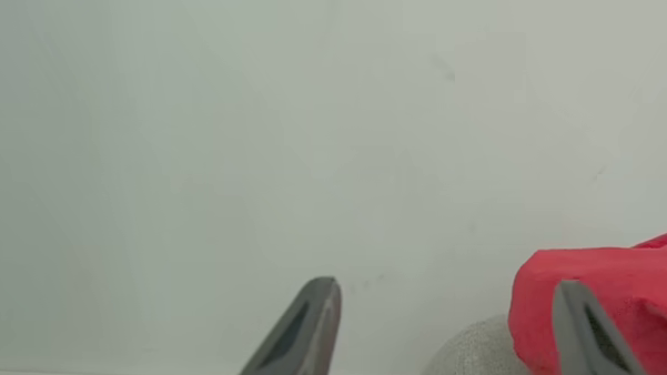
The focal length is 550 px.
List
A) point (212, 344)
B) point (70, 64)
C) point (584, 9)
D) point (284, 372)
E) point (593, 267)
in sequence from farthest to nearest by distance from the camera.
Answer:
point (212, 344) → point (70, 64) → point (584, 9) → point (593, 267) → point (284, 372)

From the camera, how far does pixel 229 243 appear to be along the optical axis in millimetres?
575

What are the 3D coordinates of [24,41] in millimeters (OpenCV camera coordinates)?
(-255, -119, 529)

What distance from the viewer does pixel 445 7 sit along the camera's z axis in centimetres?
47.6

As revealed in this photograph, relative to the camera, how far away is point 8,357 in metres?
0.65

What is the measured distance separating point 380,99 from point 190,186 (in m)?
0.20

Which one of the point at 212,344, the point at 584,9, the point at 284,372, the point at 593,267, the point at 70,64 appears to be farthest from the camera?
the point at 212,344

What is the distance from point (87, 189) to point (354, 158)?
0.831 feet

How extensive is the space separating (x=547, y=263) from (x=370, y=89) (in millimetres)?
304

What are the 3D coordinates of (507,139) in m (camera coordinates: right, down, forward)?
(0.163, -0.048, 0.506)

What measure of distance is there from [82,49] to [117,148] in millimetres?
86

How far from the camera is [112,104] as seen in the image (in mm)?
539

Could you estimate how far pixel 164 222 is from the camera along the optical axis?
57.4 cm

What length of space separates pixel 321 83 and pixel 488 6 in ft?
0.53

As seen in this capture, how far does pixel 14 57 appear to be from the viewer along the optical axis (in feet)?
1.75

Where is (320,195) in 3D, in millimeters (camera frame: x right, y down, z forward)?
(-14, 9, 548)

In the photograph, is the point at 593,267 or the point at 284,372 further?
the point at 593,267

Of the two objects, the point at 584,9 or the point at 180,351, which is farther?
the point at 180,351

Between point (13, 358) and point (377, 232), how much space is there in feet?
1.41

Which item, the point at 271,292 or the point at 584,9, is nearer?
the point at 584,9

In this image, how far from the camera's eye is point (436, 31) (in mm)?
484

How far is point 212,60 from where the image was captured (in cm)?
51.6

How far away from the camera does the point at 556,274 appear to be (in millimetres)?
221
